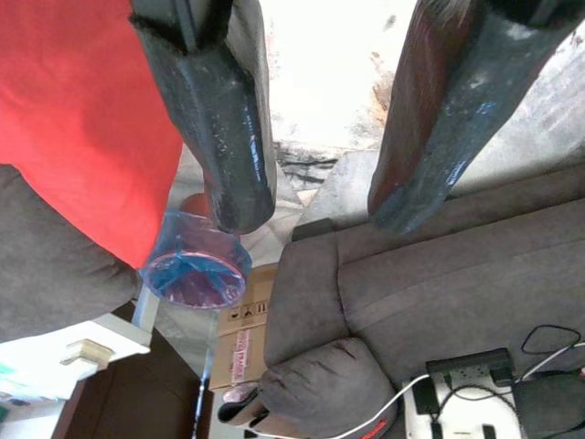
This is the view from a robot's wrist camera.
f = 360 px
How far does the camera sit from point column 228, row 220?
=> about 0.090 meters
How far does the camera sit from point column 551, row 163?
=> about 1.014 meters
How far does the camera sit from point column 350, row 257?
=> about 1.006 meters
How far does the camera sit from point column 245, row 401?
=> about 1.001 meters
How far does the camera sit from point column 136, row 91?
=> about 0.478 meters
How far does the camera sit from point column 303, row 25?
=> about 0.756 meters
